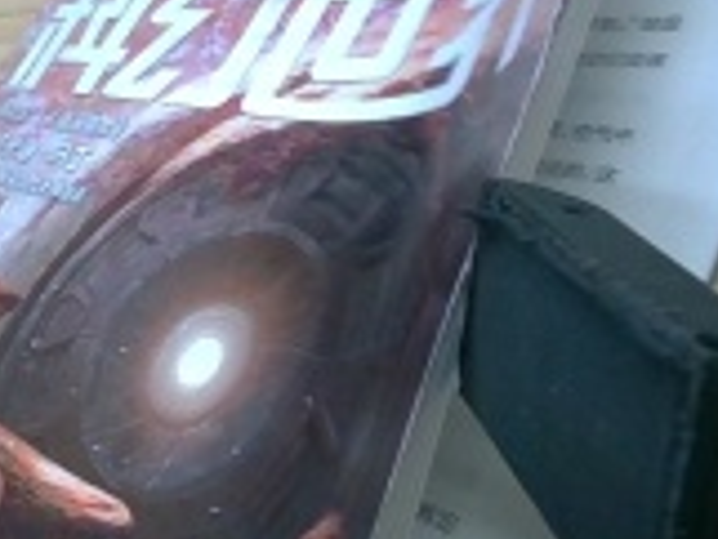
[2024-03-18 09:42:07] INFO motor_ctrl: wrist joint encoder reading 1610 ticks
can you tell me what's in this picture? it's a blurry close-up of a colourful printed cover with big white chinese-style characters, with pale printed paper beside it and a dark gripper finger on the right.
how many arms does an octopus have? eight arms
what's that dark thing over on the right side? it looks like a black finger of the gripper.
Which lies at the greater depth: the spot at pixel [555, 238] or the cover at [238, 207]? the cover at [238, 207]
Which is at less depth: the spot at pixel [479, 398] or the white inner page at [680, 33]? the spot at pixel [479, 398]
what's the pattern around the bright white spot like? it's a glowing oval with rings around it that fade from orange-brown to dark grey.
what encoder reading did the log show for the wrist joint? the wrist joint encoder read 1610 ticks.
